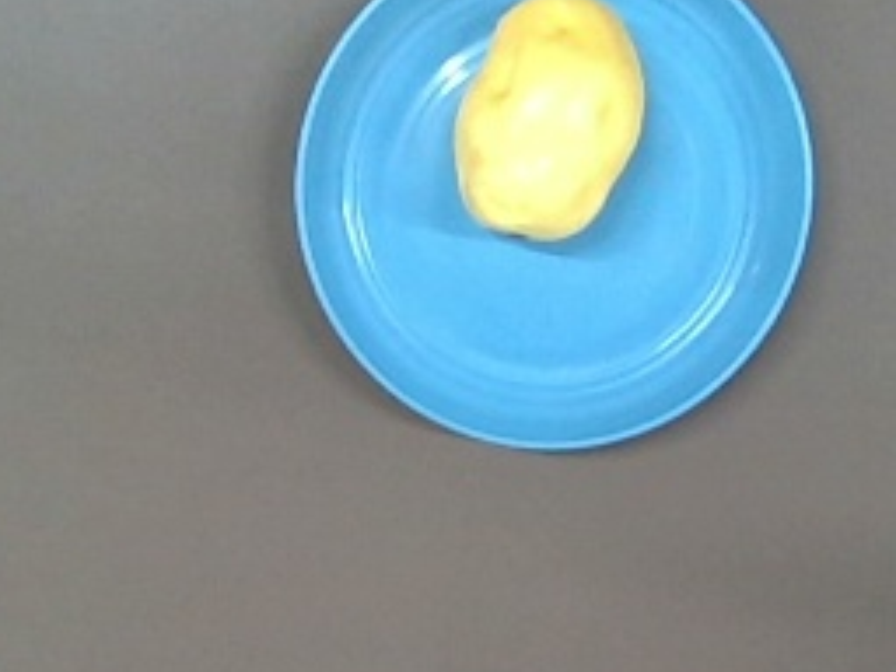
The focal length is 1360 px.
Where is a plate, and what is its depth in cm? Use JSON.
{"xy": [568, 344], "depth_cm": 55.1}
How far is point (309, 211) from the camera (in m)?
0.53
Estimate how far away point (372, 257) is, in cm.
54.3
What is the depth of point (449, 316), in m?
0.55
